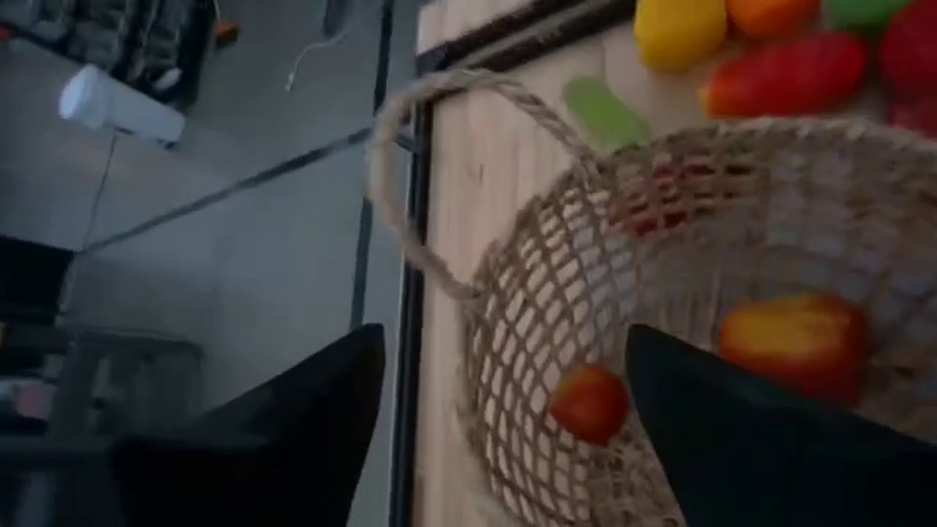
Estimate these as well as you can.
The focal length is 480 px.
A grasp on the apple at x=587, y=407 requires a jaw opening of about 5.3 centimetres.
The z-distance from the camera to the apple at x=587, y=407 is 34.5 centimetres.
